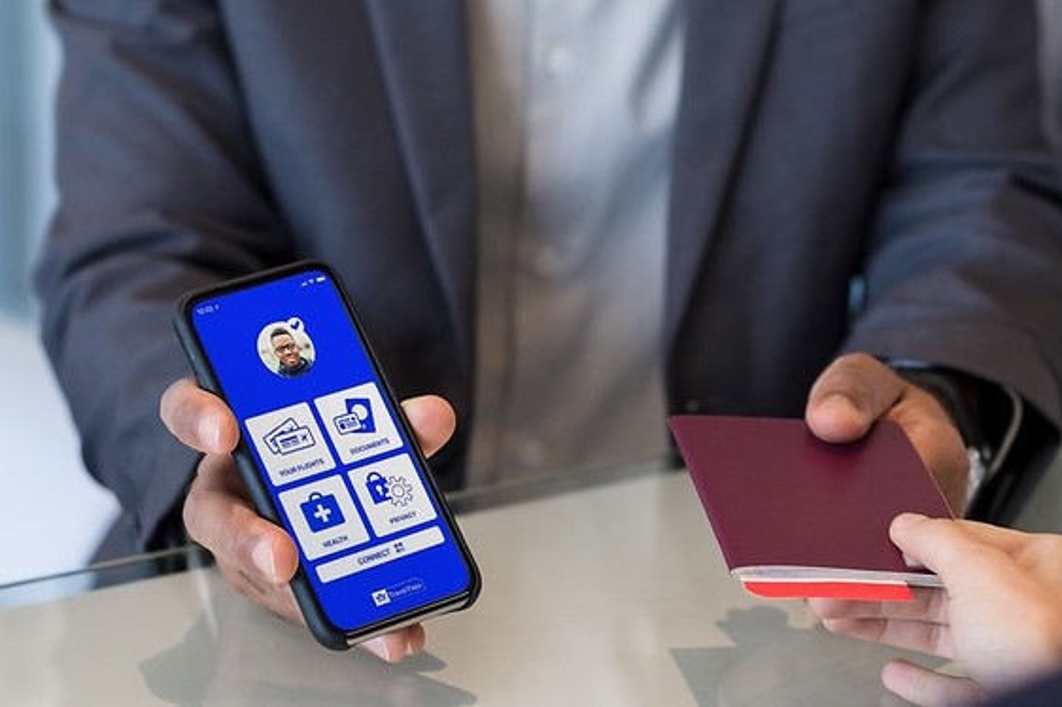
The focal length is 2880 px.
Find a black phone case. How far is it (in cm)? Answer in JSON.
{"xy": [263, 492], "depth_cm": 108.1}
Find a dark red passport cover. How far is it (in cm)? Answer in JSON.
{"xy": [809, 505], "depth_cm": 110.1}
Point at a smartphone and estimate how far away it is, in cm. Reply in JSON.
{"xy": [329, 454], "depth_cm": 109.6}
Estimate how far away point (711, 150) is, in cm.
142.8
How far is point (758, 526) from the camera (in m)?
1.076
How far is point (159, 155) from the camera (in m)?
1.367
